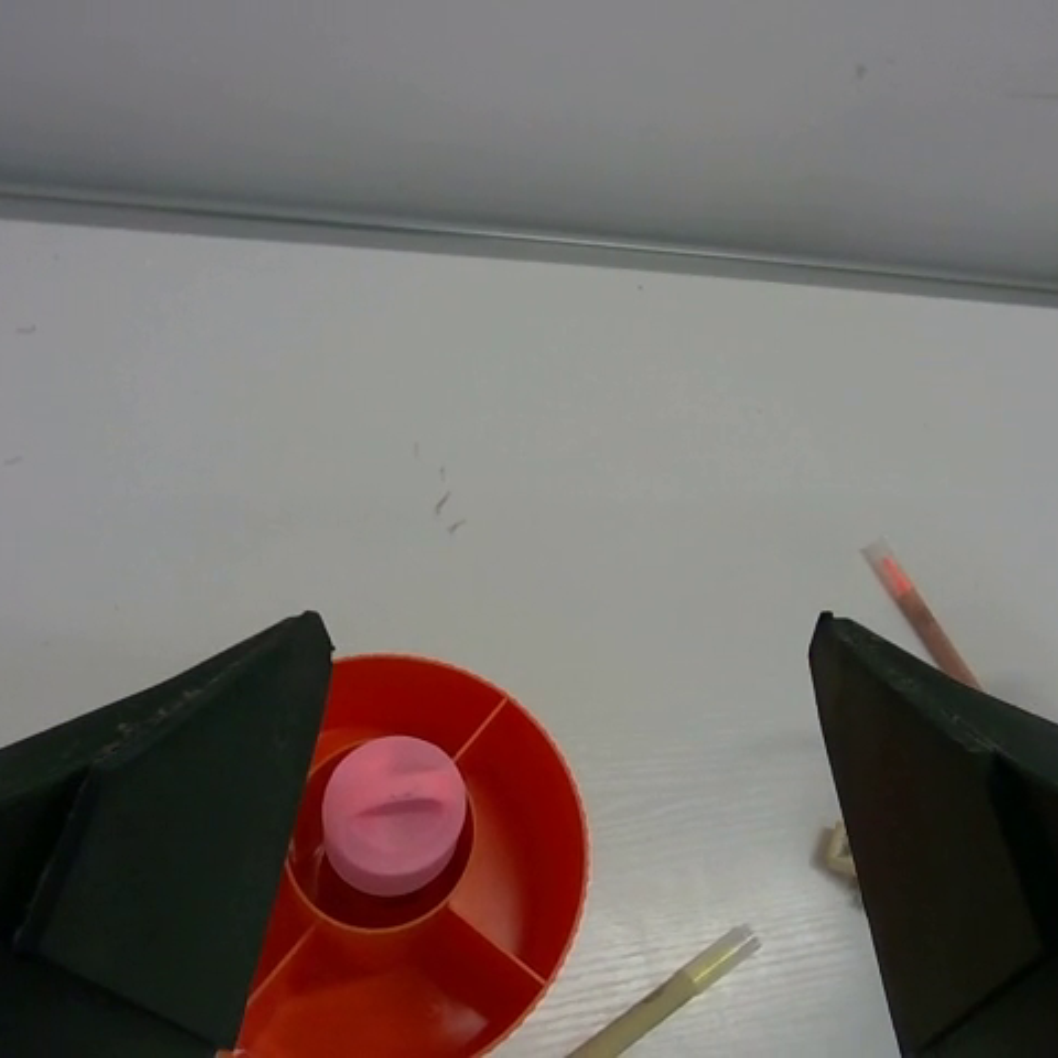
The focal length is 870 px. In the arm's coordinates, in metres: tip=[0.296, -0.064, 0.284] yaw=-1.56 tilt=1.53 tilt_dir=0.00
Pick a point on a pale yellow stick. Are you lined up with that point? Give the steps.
Pale yellow stick: pixel (737, 946)
Going straight down, the gripper lands at: (461, 894)
Gap right in the image ≈ 0.138 m
Gap up in the image ≈ 0.014 m (measured in the arm's xy plane; from this camera angle, the point appears below the landing spot)
Image right, in the arm's axes = (cos(yaw), sin(yaw)) = (cos(-1.56), sin(-1.56)) = (0.011, -1.000)
Image up, in the arm's axes = (-sin(yaw), cos(yaw)) = (1.000, 0.011)
Move = gap right × image right + gap up × image up = 0.138 × (0.011, -1.000) + 0.014 × (1.000, 0.011) = (0.016, -0.138) m
Target = tip + move = (0.296, -0.064) + (0.016, -0.138) = (0.312, -0.202) m
Length of the move = √(0.016² + (-0.138)²) = 0.139 m
Lined up (within 0.02 m)? 0.139 ≥ 0.02, so no
